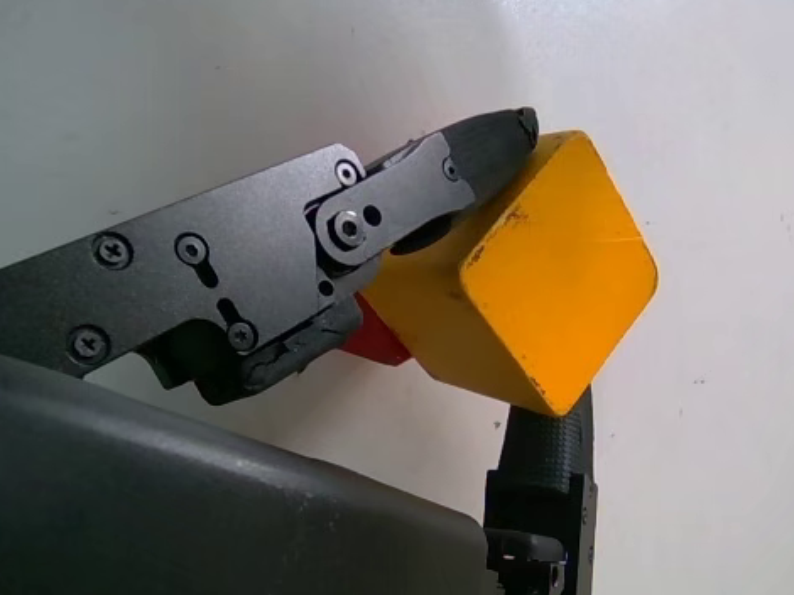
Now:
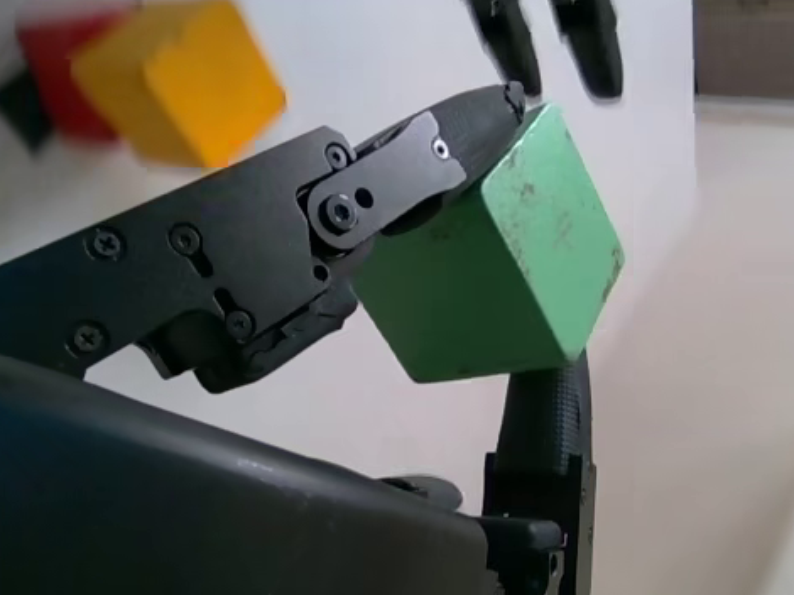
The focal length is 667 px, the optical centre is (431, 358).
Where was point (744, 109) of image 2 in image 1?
out of view
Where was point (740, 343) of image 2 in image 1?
out of view
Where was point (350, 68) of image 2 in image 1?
[646, 173]
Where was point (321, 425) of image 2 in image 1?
out of view
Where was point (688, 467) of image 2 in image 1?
out of view
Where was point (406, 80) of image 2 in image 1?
[713, 171]
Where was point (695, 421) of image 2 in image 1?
out of view
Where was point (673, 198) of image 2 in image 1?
out of view
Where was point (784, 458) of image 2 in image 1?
out of view
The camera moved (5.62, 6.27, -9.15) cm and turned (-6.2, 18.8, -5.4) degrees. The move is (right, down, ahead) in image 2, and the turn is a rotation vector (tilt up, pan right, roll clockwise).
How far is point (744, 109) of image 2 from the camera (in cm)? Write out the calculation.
Same point in image 1: out of view, so can't triangulate
Depth by eye ≈ 111.8 cm
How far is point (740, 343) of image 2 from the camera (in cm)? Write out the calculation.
Same point in image 1: out of view, so can't triangulate
Depth by eye ≈ 83.1 cm
